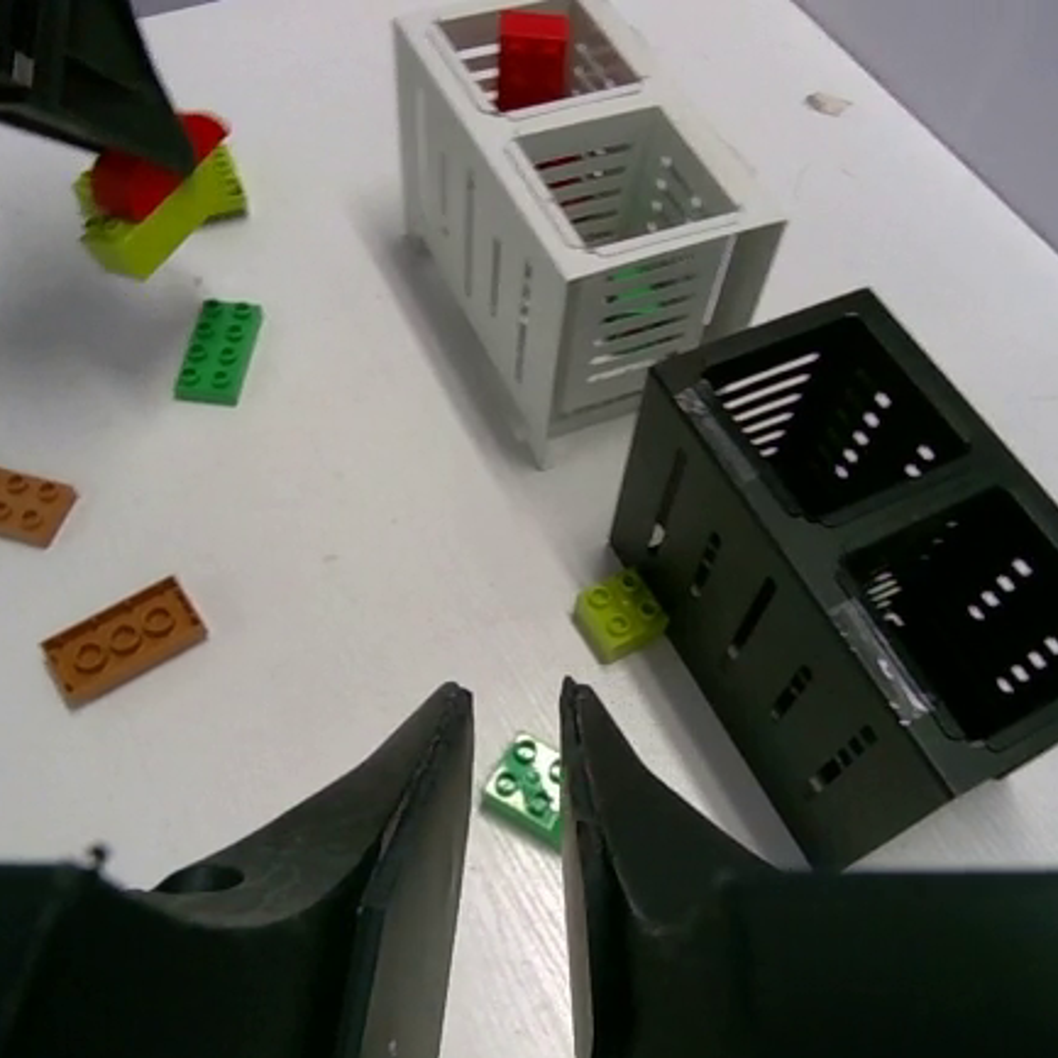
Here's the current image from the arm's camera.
**Question:** Which way, right or left in the image, would the red lego at pixel (536, 37) be shoved if the green lego at pixel (221, 348) were pushed straight into it?
1) right 2) left
**Answer:** 1) right

**Question:** A sideways reach starts at the green lego at pixel (221, 348) and ends at the green brick at pixel (524, 780). Which image direction is that, right or left?
1) right 2) left
**Answer:** 1) right

